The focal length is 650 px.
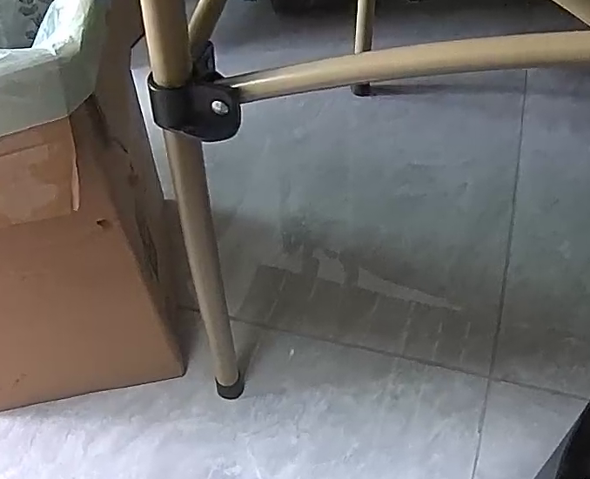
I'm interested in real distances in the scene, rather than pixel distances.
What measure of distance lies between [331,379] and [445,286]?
0.148 meters

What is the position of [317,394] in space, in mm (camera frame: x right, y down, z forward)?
(18, 132, 543)

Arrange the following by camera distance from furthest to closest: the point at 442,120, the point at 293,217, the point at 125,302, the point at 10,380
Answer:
the point at 442,120 > the point at 293,217 > the point at 10,380 > the point at 125,302

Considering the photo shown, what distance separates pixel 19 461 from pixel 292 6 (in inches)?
27.31

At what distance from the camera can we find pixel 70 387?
53.5cm

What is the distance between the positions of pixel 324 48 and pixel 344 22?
2.88 inches

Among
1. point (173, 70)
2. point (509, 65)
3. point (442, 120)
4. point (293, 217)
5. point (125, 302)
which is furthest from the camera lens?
point (442, 120)

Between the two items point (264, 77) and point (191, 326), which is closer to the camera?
point (264, 77)

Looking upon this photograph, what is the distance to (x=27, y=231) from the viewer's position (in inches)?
14.84

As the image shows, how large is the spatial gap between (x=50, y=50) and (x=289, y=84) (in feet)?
0.386

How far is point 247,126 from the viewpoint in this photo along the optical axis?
76.7 centimetres

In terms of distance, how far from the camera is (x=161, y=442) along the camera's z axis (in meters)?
0.521

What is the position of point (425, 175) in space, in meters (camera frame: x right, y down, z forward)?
(0.141, -0.073, 0.706)

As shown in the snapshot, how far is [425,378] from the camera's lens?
0.549 m

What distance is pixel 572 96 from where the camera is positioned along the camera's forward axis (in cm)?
80.2

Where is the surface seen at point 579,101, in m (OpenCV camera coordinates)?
(0.369, -0.197, 0.795)

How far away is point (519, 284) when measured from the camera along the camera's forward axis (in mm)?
610

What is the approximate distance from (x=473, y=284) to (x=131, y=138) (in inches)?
13.61

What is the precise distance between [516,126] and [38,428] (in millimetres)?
627

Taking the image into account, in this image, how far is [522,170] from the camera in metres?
0.711

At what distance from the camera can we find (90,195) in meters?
0.373

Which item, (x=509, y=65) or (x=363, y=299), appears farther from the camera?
(x=363, y=299)

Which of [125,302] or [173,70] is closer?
[173,70]
